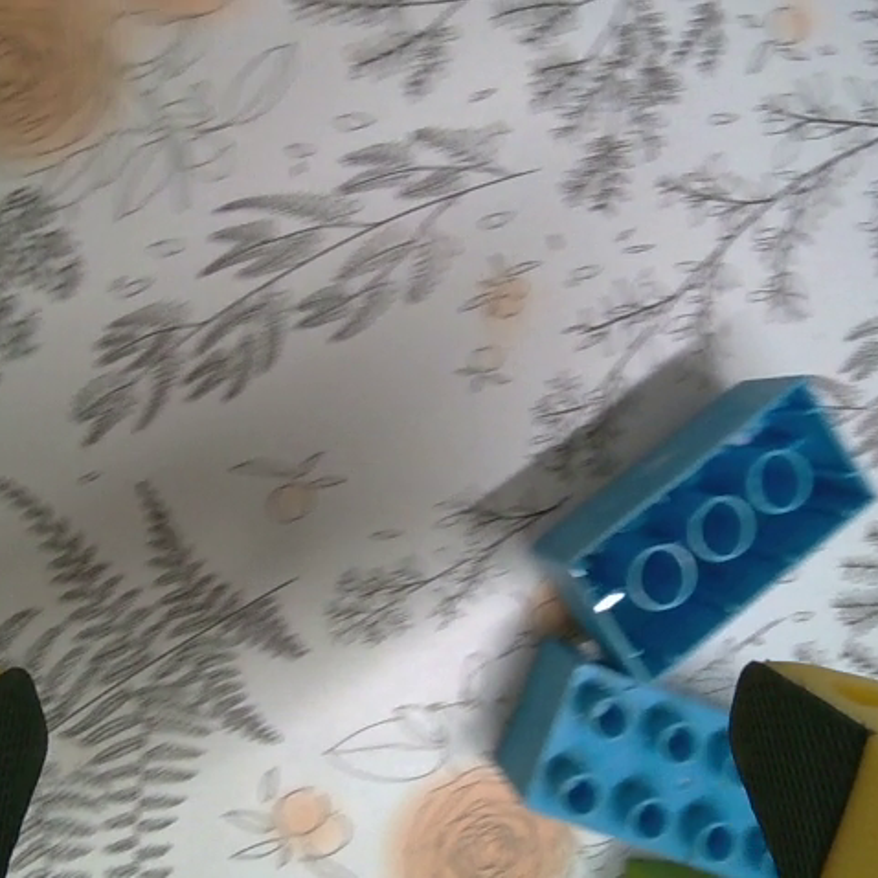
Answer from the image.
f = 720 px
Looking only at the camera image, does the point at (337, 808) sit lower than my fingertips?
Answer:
yes
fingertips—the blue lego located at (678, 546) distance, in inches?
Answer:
3.1 inches
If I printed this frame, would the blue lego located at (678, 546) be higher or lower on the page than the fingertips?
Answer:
higher
